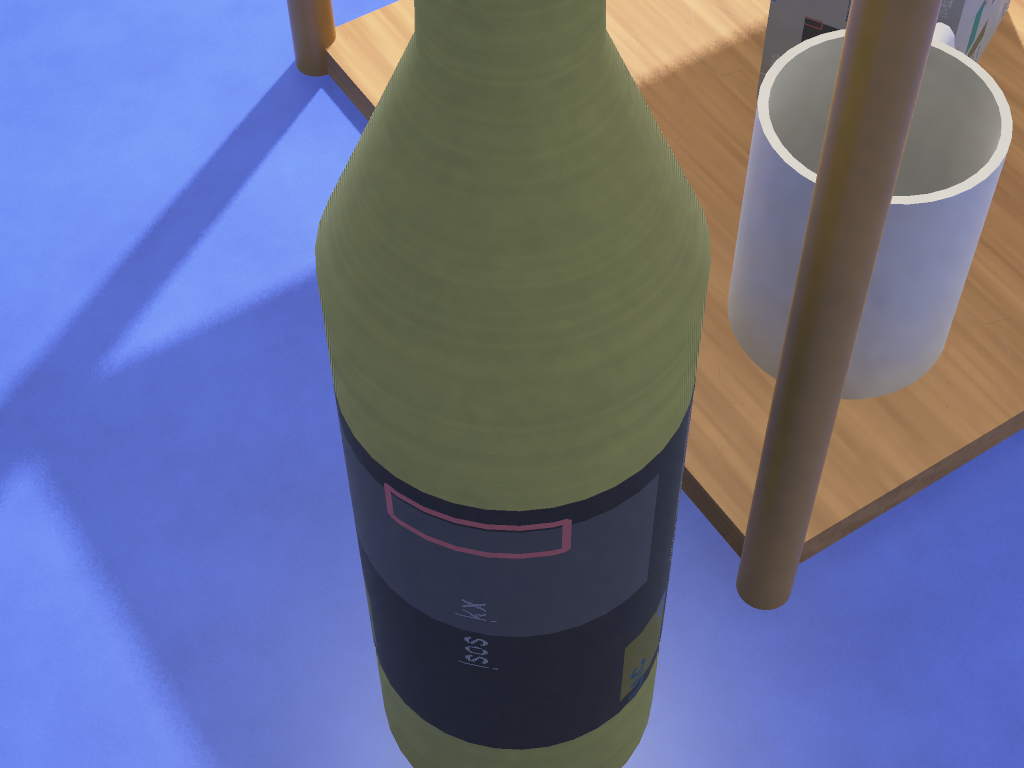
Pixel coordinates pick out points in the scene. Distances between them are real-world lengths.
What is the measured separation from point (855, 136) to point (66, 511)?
0.924ft

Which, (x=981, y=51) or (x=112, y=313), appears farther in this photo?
(x=981, y=51)

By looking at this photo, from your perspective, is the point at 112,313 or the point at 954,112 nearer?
the point at 954,112

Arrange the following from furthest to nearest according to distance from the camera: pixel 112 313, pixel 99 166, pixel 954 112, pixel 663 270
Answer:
pixel 99 166 > pixel 112 313 > pixel 954 112 > pixel 663 270

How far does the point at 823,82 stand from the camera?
492 mm

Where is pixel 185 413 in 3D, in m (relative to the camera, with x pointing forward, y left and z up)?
(0.523, 0.104, -0.009)

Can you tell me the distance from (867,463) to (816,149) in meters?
0.10

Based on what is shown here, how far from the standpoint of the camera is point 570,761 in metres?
0.42

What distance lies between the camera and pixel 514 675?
0.38m

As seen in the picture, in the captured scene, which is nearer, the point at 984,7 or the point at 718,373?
the point at 718,373

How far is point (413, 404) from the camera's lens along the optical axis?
303 mm

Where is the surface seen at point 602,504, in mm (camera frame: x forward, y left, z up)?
(329, -18, -24)

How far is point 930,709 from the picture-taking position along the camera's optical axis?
0.46 metres

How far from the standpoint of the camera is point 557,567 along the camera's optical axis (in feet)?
1.12

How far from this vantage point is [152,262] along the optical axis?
56.2 centimetres

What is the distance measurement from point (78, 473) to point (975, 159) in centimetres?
28.7

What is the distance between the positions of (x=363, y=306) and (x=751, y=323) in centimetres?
23.3

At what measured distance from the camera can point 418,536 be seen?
34.1cm

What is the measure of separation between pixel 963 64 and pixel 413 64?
24.8 centimetres

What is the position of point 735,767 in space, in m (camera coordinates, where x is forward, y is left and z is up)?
(0.450, -0.061, -0.105)

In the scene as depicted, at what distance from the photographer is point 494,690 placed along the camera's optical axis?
38.5 cm

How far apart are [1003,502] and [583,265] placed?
263 mm

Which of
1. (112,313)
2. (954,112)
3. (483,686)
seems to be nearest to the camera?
(483,686)
